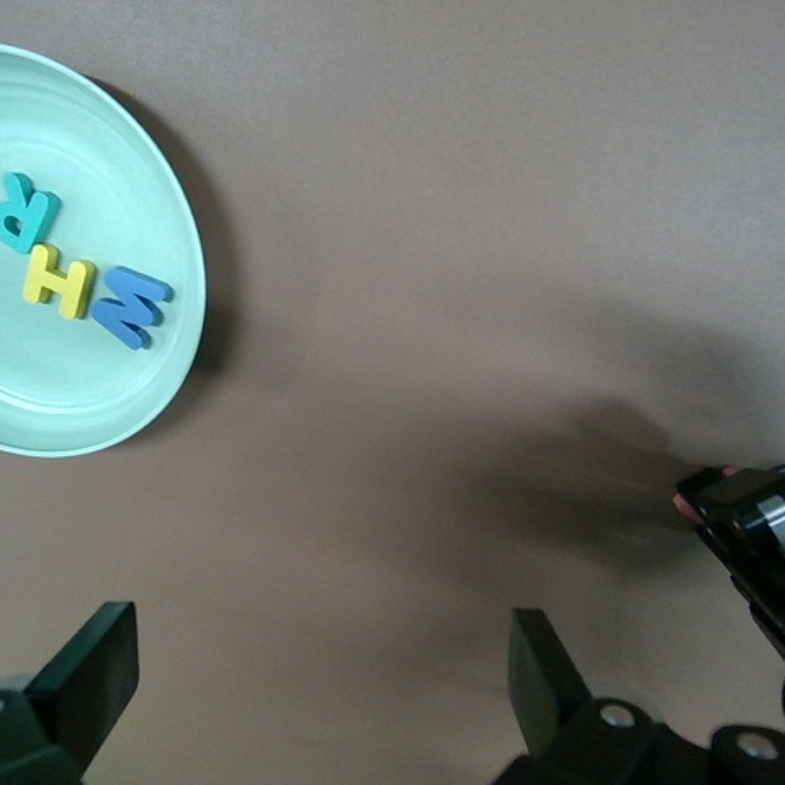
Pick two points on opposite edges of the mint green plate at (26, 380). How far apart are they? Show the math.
Actual span ≈ 19.7 cm
Opposite edges: (20, 49), (20, 452)
Span in the image = 452 − 49 = 403 px
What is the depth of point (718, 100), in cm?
27.9
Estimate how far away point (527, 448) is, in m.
0.345
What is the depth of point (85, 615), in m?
0.414
